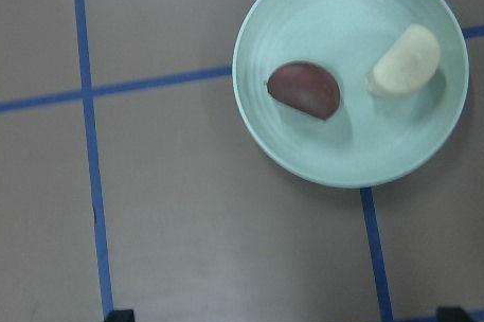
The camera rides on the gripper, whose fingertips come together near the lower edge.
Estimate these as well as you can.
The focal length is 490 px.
Report the depth value at the plate at pixel <337, 12>.
=> 44.8 centimeters.
What translation, sideways and vertical only, points the jaws at the plate at pixel <337, 12>?
=> 7.2 centimeters to the right / 14.6 centimeters up.
